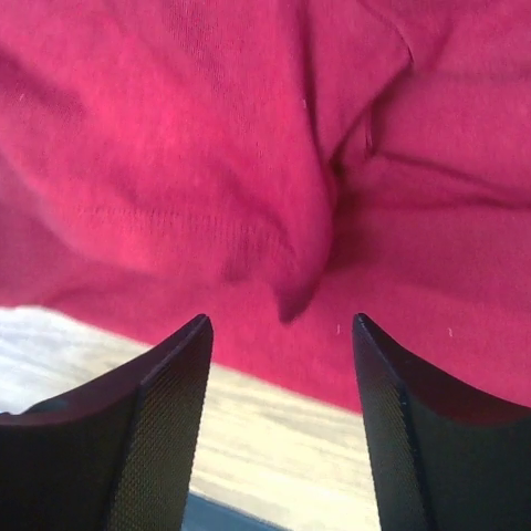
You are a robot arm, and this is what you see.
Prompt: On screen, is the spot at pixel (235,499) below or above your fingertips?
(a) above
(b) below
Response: b

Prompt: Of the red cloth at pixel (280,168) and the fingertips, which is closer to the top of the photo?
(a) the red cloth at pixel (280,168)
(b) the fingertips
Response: a

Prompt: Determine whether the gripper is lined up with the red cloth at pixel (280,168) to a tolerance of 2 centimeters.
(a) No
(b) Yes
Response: a

